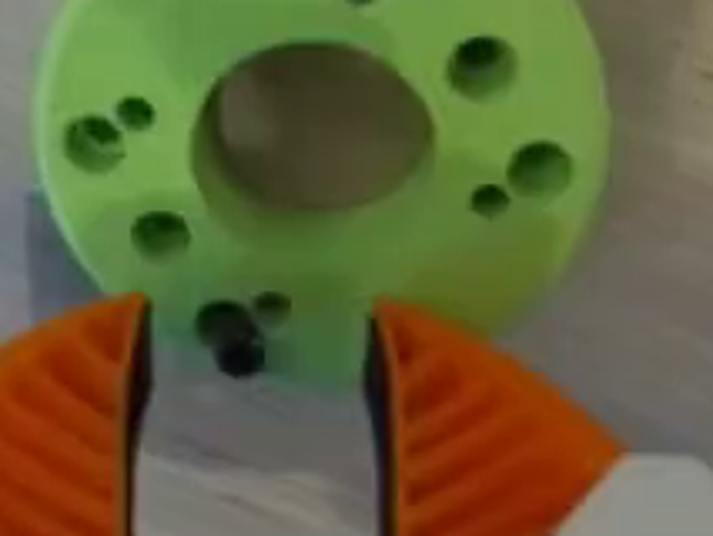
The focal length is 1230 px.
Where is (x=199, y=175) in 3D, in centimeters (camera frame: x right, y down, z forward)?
(-2.5, -1.5, 19.4)

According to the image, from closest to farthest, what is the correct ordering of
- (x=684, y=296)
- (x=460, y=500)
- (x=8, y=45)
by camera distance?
(x=460, y=500)
(x=8, y=45)
(x=684, y=296)

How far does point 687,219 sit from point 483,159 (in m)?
0.05

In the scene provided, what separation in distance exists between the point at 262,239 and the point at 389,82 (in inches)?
1.31

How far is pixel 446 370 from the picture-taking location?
0.607 ft

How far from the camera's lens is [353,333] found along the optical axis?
0.22m

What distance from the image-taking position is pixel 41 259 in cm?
22.2

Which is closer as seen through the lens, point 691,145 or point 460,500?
point 460,500

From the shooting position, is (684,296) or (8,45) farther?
(684,296)

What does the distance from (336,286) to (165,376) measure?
44mm

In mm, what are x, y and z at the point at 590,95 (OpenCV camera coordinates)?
(34, -25, 185)

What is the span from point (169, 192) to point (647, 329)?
0.300 ft

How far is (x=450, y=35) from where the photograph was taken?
179 millimetres

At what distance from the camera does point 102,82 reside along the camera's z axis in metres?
0.18

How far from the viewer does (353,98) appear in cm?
20.3

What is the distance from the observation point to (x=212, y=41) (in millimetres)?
181

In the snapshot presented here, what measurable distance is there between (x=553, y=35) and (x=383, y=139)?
0.123ft

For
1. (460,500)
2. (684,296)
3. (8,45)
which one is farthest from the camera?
(684,296)

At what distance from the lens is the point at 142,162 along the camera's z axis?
7.50 inches

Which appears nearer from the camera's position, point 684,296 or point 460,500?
point 460,500

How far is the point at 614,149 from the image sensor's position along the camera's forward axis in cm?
20.9

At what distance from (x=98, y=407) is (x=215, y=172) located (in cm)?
4.7

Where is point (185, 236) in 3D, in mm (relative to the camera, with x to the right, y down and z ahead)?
(-29, -5, 203)
